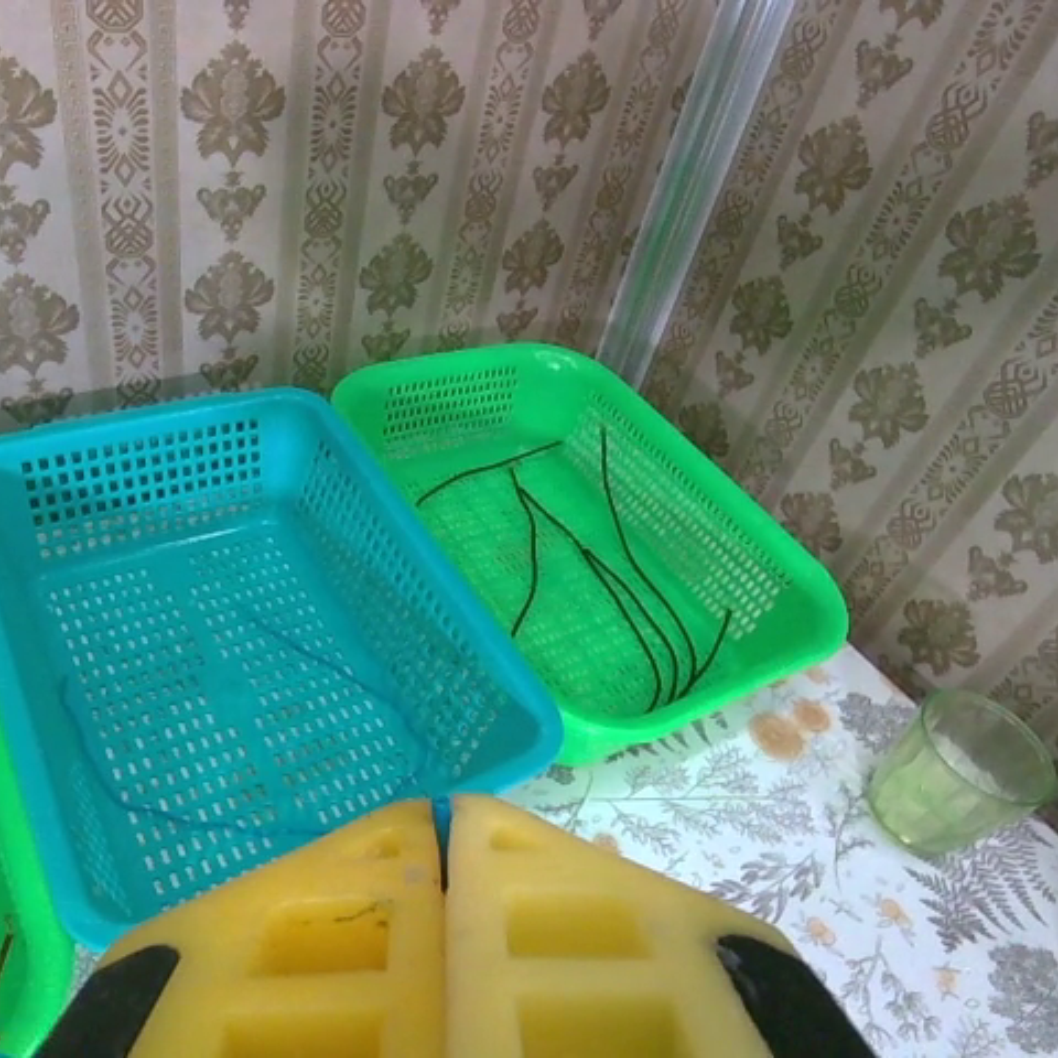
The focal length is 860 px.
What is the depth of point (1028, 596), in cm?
63.5
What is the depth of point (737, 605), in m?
0.664
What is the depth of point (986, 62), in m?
0.571
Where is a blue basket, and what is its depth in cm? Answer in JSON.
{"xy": [239, 651], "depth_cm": 59.0}
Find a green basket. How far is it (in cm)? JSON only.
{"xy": [719, 574], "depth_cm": 67.4}
